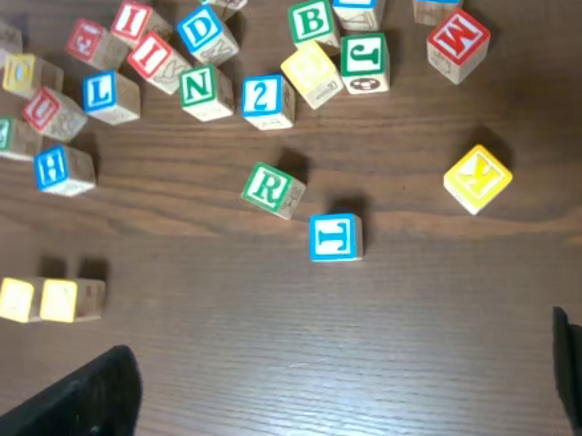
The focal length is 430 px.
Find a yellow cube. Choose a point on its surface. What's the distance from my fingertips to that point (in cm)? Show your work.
Where the fingertips would meet: at (334, 374), depth ≈ 9.5 cm
Yellow cube: at (19, 297), depth ≈ 33.6 cm
Forward = object depth - fingertip depth = 33.6 - 9.5 = 24.1 cm
Right of the fingertips ≈ -24.9 cm
Down from the fingertips ≈ 2.9 cm
Straight-line distance = sqrt(forward^2 + right^2 + down^2) = sqrt(24.1^2 + (-24.9)^2 + 2.9^2) = 34.8 cm
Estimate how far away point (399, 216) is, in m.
0.304
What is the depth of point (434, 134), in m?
0.305
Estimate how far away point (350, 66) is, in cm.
29.3
